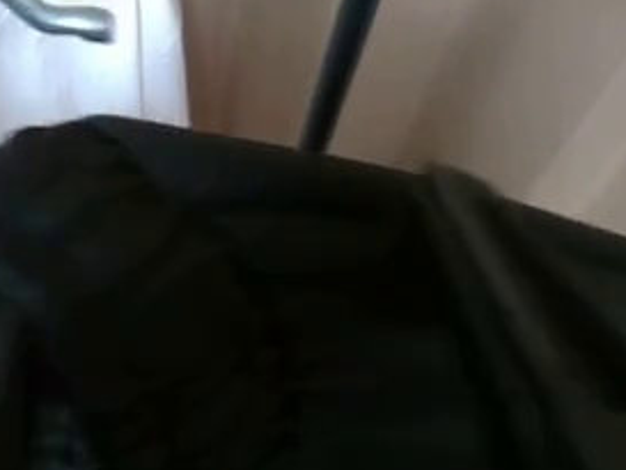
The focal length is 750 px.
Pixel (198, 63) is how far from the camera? Approx. 76.0 centimetres.
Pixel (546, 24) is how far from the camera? Approx. 65.0 centimetres.
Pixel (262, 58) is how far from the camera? Approx. 73.4 centimetres.
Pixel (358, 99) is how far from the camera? Approx. 72.9 centimetres.
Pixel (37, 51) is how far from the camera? Approx. 55.7 centimetres.
